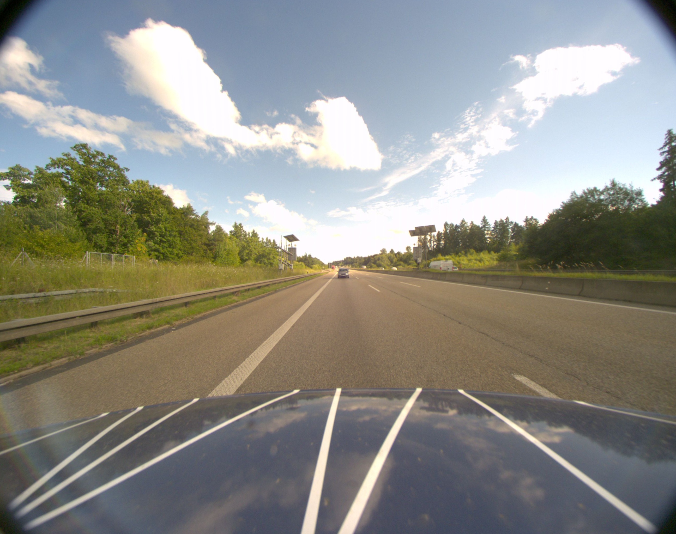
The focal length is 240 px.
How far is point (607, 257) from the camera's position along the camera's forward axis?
103 ft

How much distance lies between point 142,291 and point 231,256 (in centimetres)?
6821

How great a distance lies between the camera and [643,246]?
90.6 feet

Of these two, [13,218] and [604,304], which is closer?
[604,304]

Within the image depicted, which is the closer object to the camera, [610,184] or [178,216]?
[610,184]

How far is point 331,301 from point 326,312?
269 cm

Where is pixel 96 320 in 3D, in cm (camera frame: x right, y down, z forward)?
(-550, 116, 538)

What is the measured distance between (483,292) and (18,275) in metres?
20.6

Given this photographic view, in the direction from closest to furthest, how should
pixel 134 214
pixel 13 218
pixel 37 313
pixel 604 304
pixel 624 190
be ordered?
pixel 37 313, pixel 604 304, pixel 13 218, pixel 624 190, pixel 134 214

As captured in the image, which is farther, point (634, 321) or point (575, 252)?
point (575, 252)

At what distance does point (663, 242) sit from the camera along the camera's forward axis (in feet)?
84.8

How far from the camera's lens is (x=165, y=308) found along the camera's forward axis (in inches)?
290

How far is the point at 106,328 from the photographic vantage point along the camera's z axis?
20.4 feet

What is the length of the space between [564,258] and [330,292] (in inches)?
1580

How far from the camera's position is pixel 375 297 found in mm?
12990

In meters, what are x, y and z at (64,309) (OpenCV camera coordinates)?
(-8.16, 1.18, 7.04)

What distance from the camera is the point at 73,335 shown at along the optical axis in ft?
17.6

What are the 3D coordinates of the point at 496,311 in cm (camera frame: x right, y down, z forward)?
(552, 147, 836)

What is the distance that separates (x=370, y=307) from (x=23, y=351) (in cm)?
901

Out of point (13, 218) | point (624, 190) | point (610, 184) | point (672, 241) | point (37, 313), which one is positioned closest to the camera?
point (37, 313)

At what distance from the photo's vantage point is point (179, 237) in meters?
52.5

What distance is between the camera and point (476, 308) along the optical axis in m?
9.13

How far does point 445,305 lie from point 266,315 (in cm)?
717
